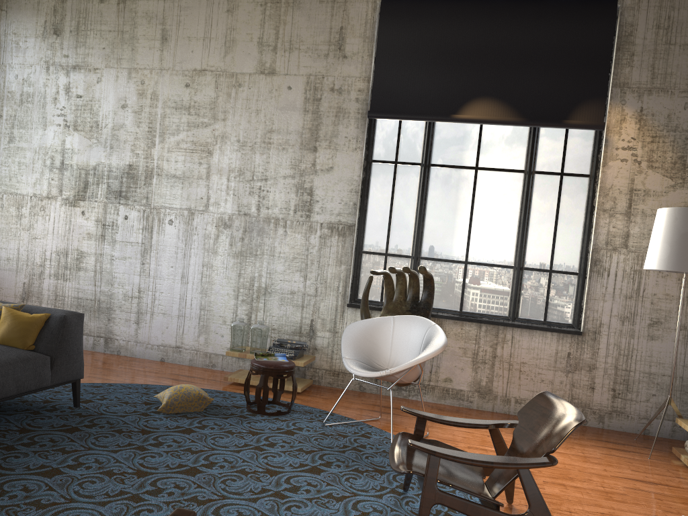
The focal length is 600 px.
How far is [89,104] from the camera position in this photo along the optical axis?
24.3 ft

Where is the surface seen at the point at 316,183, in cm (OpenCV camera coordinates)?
(-32, -107, 679)

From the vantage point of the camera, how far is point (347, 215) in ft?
22.1

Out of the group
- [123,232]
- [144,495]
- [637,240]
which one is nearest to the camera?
[144,495]

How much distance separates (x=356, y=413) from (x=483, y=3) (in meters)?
4.48

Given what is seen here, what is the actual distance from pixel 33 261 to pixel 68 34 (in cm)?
288

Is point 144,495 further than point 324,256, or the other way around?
point 324,256

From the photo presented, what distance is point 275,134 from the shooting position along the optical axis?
689cm

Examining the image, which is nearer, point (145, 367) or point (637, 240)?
point (637, 240)

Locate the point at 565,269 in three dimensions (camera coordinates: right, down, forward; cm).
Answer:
(235, -8, 633)

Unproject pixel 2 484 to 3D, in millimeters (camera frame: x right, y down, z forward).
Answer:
(-1978, 1198, 3448)

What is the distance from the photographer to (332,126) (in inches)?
265

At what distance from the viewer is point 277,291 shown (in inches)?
272

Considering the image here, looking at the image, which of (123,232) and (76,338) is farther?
(123,232)

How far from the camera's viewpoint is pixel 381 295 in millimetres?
6753

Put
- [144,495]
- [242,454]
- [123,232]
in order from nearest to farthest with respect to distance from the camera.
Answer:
[144,495] → [242,454] → [123,232]

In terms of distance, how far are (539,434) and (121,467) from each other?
8.66 feet

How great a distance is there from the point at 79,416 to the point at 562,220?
16.5ft

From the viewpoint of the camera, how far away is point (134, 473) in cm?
379

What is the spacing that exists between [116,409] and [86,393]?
59 centimetres

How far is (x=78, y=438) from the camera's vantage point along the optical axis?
432 cm

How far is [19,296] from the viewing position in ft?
25.1

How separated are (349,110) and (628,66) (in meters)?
2.93
